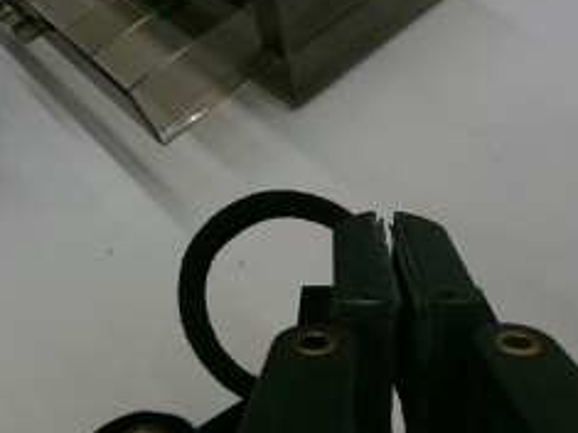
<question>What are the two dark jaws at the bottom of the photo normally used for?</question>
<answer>Gripping objects</answer>
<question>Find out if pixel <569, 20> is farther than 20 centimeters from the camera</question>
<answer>Yep.</answer>
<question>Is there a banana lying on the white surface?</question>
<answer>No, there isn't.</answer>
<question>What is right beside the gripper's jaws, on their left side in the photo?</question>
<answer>A black ring</answer>
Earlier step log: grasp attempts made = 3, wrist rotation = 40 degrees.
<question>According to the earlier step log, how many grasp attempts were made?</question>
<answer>The log says 3 grasp attempts were made.</answer>
